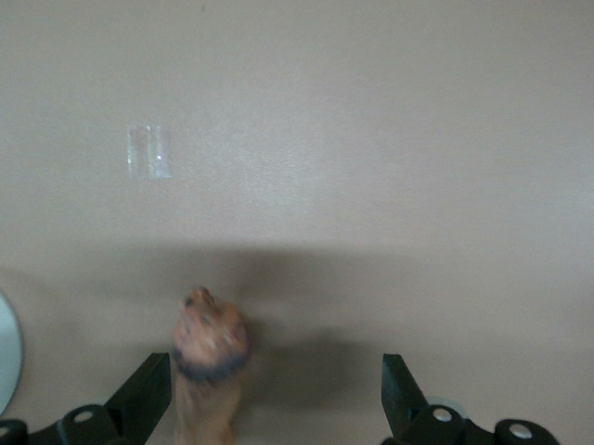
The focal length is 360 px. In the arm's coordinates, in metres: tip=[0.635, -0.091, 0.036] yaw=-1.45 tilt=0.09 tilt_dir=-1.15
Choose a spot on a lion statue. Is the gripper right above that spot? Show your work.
Lion statue: pixel (208, 358)
Where the gripper would land: (275, 328)
Error right in the picture ≈ -0.027 m
Error up in the picture ≈ 0.012 m, after correcting for the viewing angle (in raw pixels, the point is below the landing spot)
Picture right, in the arm's axes = (cos(yaw), sin(yaw)) = (cos(-1.45), sin(-1.45)) = (0.121, -0.993)
Picture up, in the arm's axes = (-sin(yaw), cos(yaw)) = (0.993, 0.121)
Move = error right × picture right + error up × picture up = -0.027 × (0.121, -0.993) + 0.012 × (0.993, 0.121) = (0.009, 0.028) m
Target = tip + move = (0.635, -0.091) + (0.009, 0.028) = (0.644, -0.063) m
Length of the move = √(0.009² + 0.028²) = 0.029 m
Lined up (within 0.02 m)? 0.029 ≥ 0.02, so no
